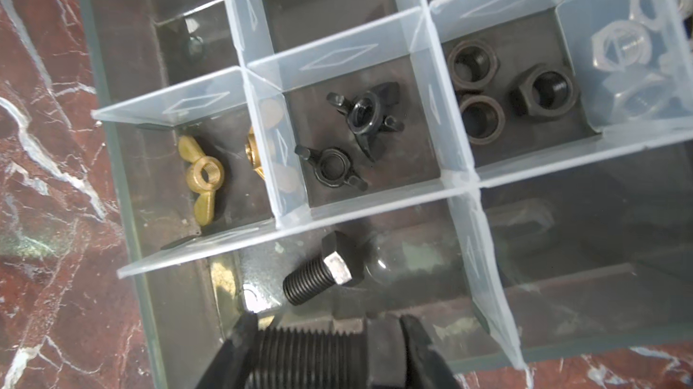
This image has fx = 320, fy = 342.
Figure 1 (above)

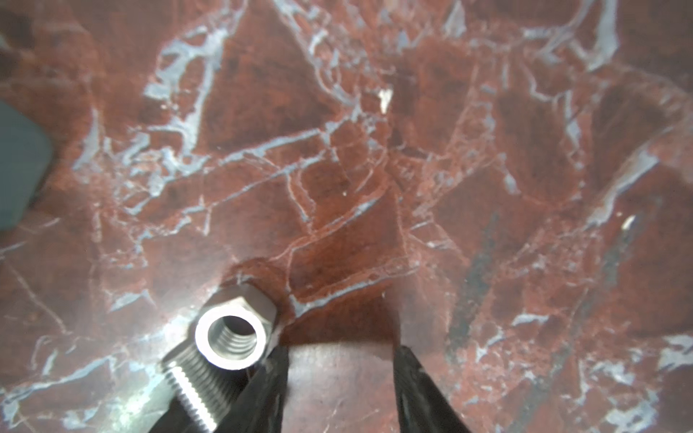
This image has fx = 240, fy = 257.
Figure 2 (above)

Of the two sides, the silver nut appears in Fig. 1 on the right.
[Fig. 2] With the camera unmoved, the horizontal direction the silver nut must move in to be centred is right.
